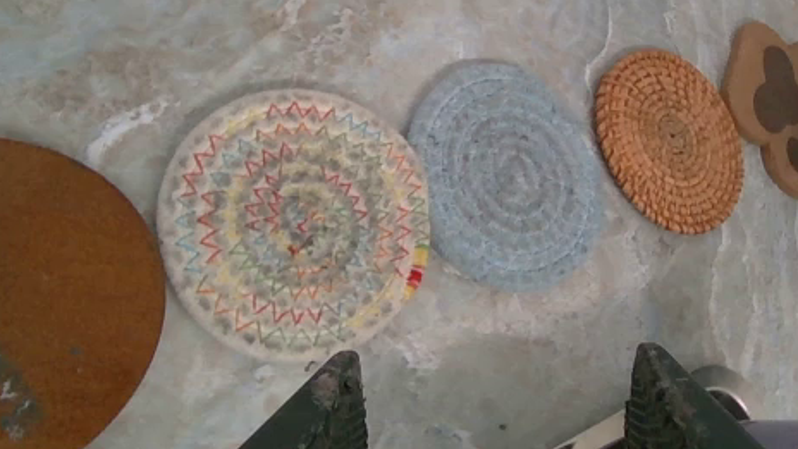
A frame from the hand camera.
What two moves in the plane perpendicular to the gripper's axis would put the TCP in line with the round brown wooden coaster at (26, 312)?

14.4 cm to the left / 6.6 cm down

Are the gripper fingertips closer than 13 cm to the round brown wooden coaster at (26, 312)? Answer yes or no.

no

